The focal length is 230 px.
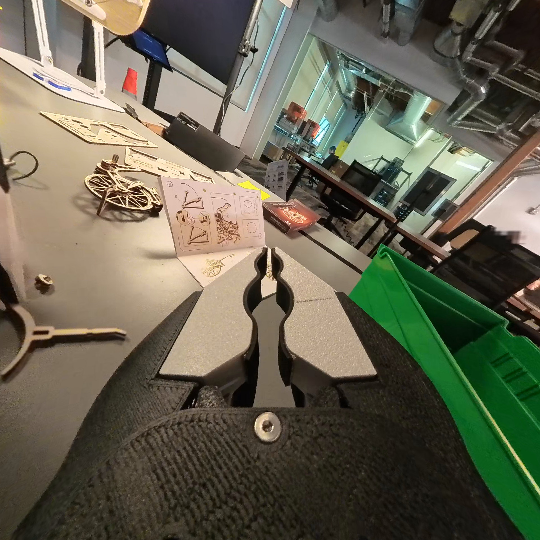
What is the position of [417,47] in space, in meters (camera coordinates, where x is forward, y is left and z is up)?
(3.700, -2.405, 3.631)

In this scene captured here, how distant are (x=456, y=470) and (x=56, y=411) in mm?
161

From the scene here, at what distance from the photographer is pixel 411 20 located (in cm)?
311.7

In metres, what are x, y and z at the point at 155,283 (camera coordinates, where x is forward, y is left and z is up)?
(0.205, 0.104, -0.012)

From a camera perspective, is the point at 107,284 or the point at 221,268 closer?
the point at 107,284

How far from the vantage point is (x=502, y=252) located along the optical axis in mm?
1510

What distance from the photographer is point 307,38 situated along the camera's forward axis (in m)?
4.284

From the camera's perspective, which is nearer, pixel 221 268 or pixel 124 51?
pixel 221 268

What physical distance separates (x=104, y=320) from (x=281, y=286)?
0.445 ft

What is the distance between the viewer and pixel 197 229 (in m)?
0.269

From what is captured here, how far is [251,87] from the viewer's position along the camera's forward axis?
4502mm

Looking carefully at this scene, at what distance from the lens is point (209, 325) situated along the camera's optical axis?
0.081 m

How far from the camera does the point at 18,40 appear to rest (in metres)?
1.936

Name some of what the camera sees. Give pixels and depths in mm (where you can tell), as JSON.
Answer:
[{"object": "folded instruction sheet", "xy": [216, 219], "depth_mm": 291}, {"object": "green bin", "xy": [438, 336]}, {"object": "partly built bicycle", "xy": [123, 189], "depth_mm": 265}]

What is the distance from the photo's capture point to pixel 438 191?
1.717 m

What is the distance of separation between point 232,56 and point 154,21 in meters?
0.702

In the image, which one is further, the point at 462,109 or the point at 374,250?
the point at 462,109

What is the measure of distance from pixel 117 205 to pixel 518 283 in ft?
7.325
